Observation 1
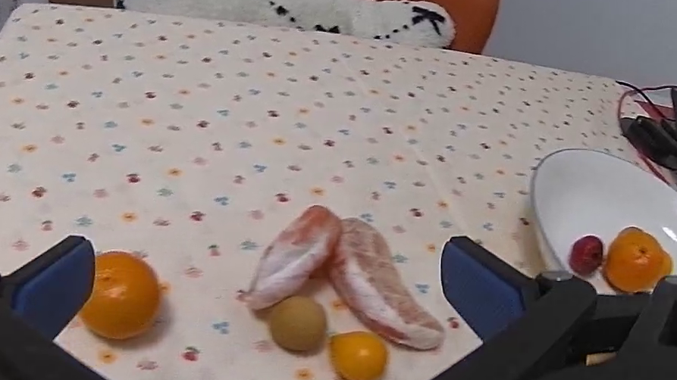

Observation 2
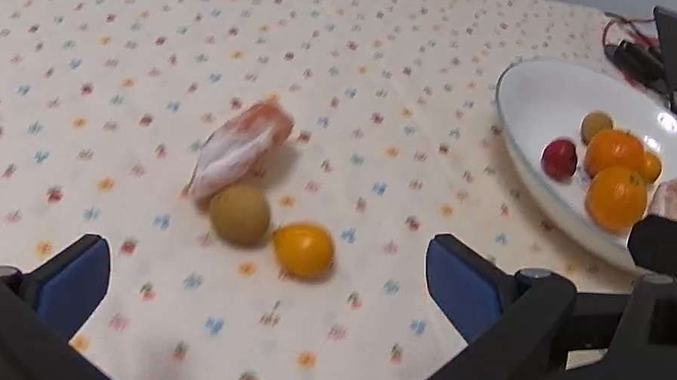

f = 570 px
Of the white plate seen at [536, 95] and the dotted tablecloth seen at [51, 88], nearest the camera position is the dotted tablecloth.
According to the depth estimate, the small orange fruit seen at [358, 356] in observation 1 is 23.7 centimetres from the camera.
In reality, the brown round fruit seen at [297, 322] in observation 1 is 2.7 centimetres wide.
